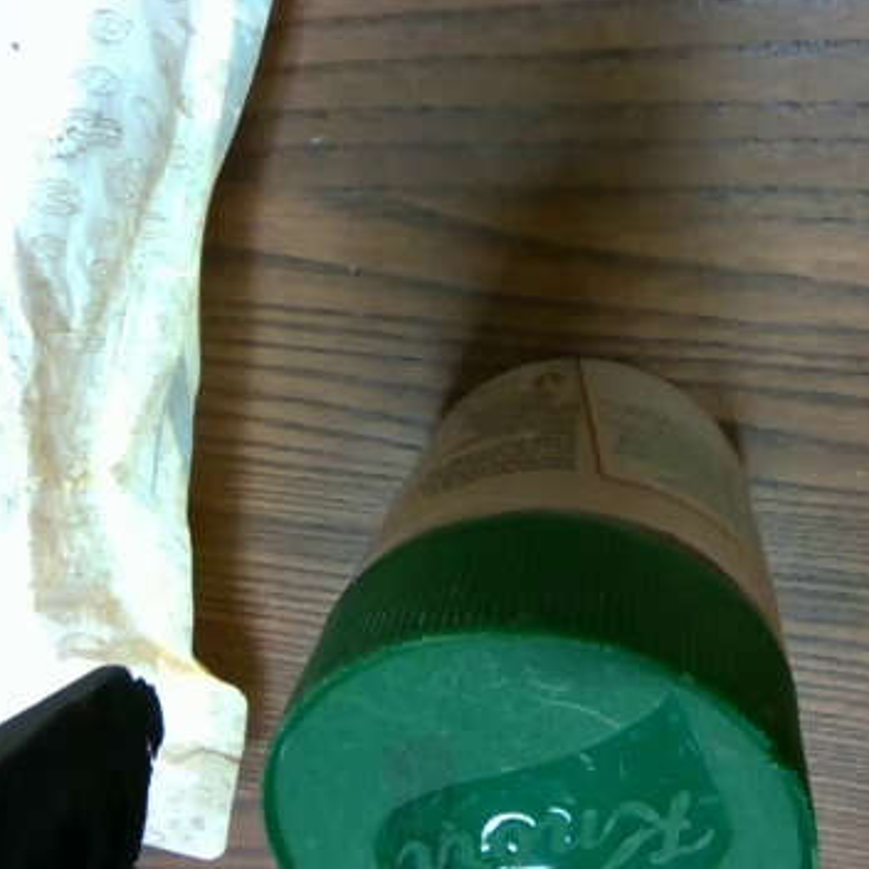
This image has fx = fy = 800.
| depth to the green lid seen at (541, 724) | 3 in |
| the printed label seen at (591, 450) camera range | 4 in |
